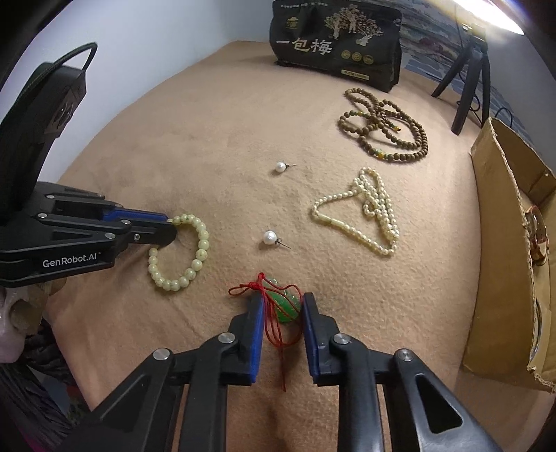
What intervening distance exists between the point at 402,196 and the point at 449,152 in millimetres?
119

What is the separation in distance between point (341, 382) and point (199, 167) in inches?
7.59

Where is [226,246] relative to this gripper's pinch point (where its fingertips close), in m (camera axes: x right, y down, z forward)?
(-0.037, -0.033, 0.011)

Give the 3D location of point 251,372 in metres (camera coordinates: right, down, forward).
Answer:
(-0.010, 0.046, 0.065)

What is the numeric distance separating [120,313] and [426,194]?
26.5 cm

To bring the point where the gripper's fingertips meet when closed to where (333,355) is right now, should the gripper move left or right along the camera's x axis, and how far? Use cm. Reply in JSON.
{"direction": "right", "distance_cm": 1.9}

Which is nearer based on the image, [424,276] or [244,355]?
[244,355]

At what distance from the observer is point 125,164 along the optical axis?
8.10 inches

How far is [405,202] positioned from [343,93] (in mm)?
190

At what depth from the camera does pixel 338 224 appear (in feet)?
0.45

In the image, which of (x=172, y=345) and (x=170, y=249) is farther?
(x=170, y=249)

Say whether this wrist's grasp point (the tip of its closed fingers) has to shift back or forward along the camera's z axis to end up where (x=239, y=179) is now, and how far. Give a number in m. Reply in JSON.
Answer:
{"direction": "forward", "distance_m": 0.037}

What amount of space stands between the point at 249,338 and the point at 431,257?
5.03 inches

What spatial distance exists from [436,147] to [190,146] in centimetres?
26.8

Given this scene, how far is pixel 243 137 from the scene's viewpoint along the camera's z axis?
7.56 inches

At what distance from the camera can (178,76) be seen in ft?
1.15

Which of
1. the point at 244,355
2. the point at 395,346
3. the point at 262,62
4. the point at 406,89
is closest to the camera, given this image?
the point at 244,355

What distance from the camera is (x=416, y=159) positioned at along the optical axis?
0.16 m

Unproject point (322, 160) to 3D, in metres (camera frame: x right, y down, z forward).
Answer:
(0.036, -0.067, 0.167)

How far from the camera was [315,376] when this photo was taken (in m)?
0.07

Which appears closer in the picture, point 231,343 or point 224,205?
point 231,343

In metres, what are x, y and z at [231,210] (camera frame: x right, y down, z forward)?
(-0.035, -0.023, 0.153)

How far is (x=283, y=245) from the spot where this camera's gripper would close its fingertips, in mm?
35

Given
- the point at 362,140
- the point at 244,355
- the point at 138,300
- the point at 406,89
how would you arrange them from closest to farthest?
the point at 244,355, the point at 138,300, the point at 362,140, the point at 406,89

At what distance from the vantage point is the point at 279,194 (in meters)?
0.15

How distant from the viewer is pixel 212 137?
20.0 cm

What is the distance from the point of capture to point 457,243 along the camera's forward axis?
12.2cm
